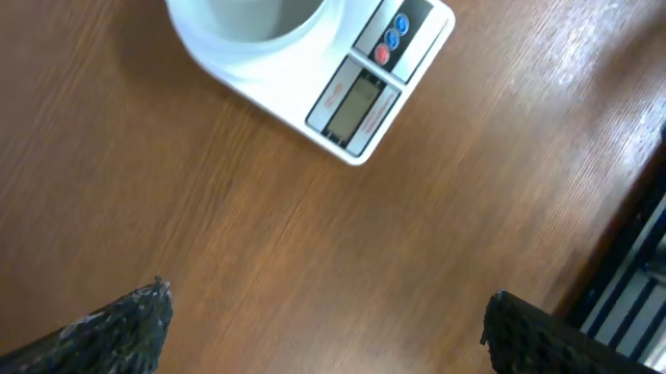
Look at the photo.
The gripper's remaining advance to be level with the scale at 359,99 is 21.6 centimeters.
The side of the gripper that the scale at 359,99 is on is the right.
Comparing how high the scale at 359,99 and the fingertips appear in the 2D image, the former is higher.
